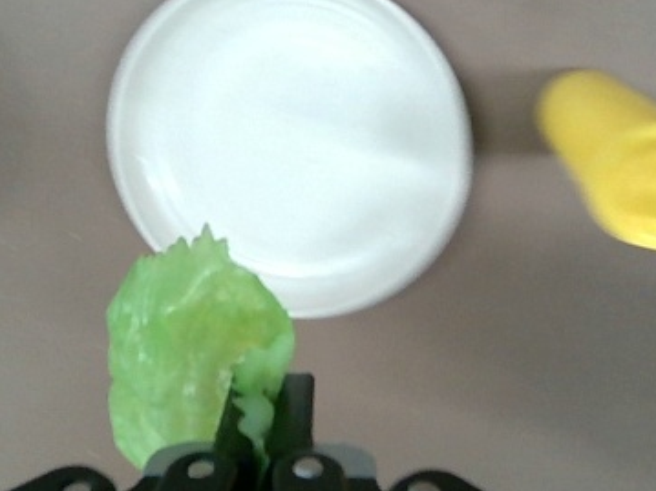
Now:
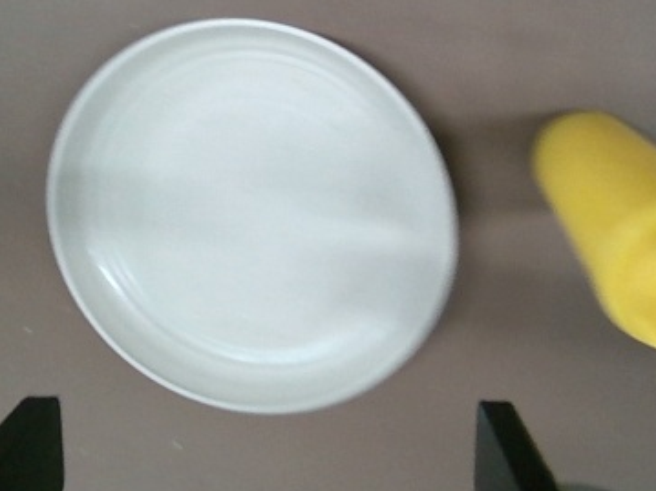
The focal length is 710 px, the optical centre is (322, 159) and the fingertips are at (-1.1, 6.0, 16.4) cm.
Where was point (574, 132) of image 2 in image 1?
[575, 81]
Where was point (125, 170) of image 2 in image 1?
[180, 95]
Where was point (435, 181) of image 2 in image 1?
[455, 116]
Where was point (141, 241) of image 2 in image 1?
[189, 159]
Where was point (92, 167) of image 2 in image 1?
[151, 90]
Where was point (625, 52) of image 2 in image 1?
[623, 19]
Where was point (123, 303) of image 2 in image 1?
[167, 215]
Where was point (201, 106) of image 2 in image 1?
[253, 42]
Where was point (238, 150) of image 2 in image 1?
[282, 83]
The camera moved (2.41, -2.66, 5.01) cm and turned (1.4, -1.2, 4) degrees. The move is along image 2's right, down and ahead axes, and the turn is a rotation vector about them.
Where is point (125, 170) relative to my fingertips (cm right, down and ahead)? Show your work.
Same point in image 1: (180, 95)
Lens distortion: small
With the camera's turn undone = (180, 95) rotated by (-1.4, 1.2, -4) degrees = (192, 122)
Shift in x = 192 - 125 = 67 px
Pixels from centre = 192 - 322 = -130 px
Depth = (focal length * move right - pixels from centre * move ahead) / shift = (710 * 2.41 - (-130) * 5.01) / 67 = (1711.1 - (-651.3)) / 67 = 2362.4 / 67 = 35.3 cm
Right of the camera = (x - centre x) * depth / focal length = (125 - 322) * 35.3 / 710 = -9.8 cm
Down from the camera = (y - centre y) * depth / focal length = (170 - 159) * 35.3 / 710 = 0.5 cm
Offset = (right, down, depth) - fingertips = (-9.8, 0.5, 35.3) - (-1.1, 6.0, 16.4) = (-8.7, -5.5, 18.9) cm
Between the fingers? no
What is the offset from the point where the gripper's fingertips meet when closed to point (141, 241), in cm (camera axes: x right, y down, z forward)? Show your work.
Same point in image 1: (189, 159)
Lens distortion: small
With the camera's turn undone = (189, 159) rotated by (-1.4, 1.2, -4) degrees = (205, 185)
Shift in x = 205 - 141 = 64 px
Pixels from centre = 205 - 322 = -117 px
Depth = (focal length * move right - pixels from centre * move ahead) / shift = (710 * 2.41 - (-117) * 5.01) / 64 = (1711.1 - (-586.17)) / 64 = 2297.27 / 64 = 35.9 cm
Right of the camera = (x - centre x) * depth / focal length = (141 - 322) * 35.9 / 710 = -9.2 cm
Down from the camera = (y - centre y) * depth / focal length = (241 - 159) * 35.9 / 710 = 4.1 cm
Offset = (right, down, depth) - fingertips = (-9.2, 4.1, 35.9) - (-1.1, 6.0, 16.4) = (-8.1, -1.9, 19.5) cm
Between the fingers? no
